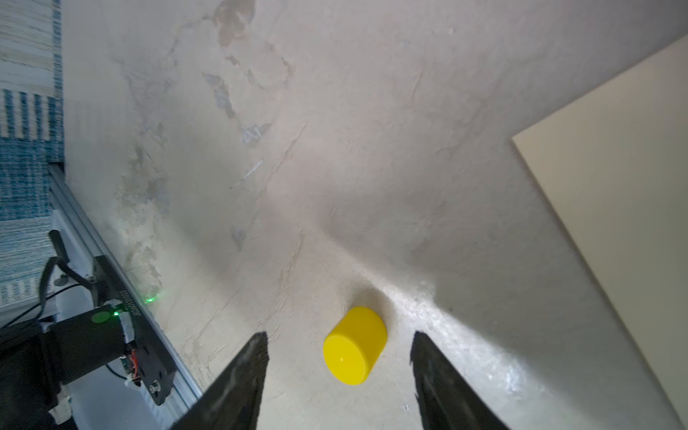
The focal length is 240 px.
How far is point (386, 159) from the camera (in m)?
0.115
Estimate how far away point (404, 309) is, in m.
0.121
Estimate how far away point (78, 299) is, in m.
0.413
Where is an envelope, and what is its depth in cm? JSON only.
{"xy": [614, 186], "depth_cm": 7.8}
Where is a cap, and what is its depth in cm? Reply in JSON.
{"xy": [355, 344], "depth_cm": 10.9}
